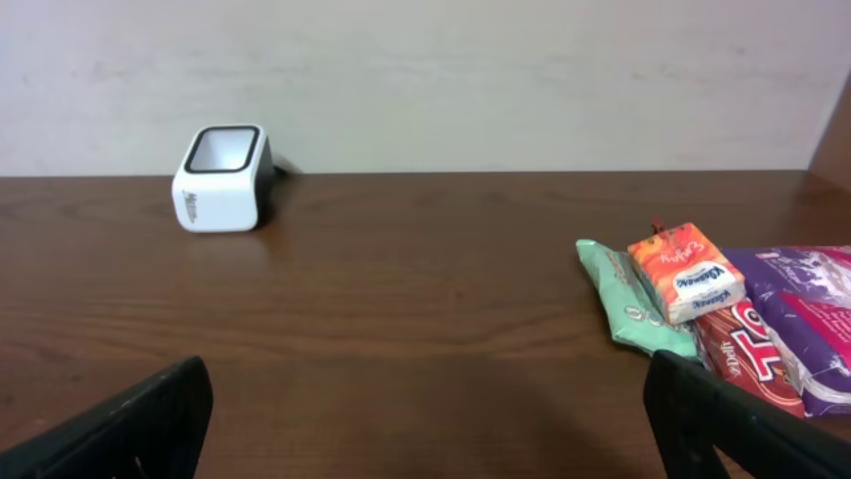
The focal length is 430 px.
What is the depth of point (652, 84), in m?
0.570
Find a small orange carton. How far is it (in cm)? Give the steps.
Location: (696, 281)
Edge pixels: (654, 292), (719, 252)
Apparent size = sqrt((719 - 654)**2 + (292 - 252)**2) = 76 px
True size ~ 5.3 cm
Depth = focal length * true size / apparent size = 430 * 5.3 / 76 = 30.0 cm
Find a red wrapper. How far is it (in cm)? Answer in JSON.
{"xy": [737, 350], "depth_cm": 28.1}
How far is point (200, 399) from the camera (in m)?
0.091
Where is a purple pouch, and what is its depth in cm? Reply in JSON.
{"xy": [795, 277], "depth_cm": 31.2}
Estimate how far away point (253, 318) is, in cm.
36.3
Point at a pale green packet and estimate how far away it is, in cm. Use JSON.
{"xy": [640, 327], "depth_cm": 31.1}
